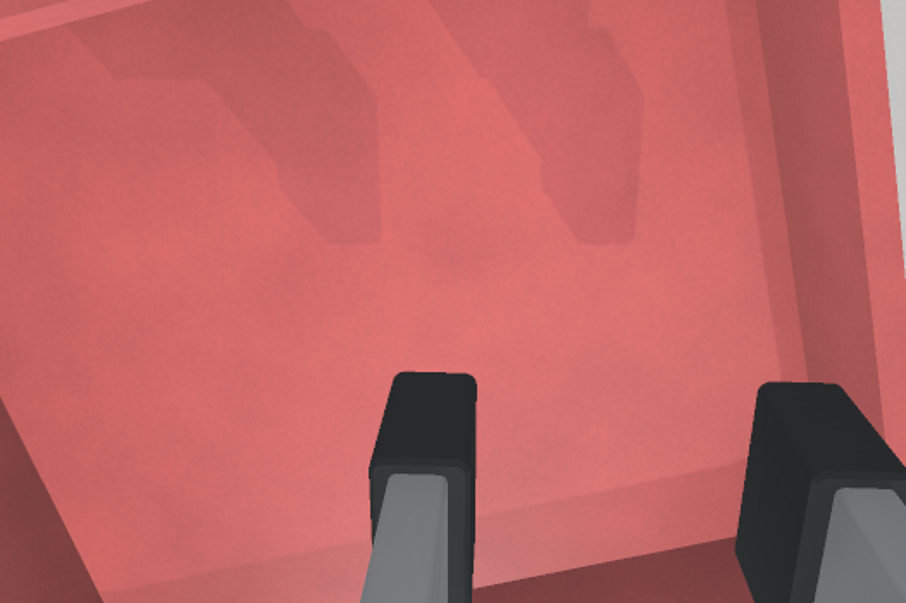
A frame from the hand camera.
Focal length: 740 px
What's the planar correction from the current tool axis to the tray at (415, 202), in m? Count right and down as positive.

(-0.028, -0.020)

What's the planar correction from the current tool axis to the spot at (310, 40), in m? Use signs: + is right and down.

(-0.044, -0.047)

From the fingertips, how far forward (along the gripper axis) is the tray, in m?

0.044

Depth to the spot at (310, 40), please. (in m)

0.119

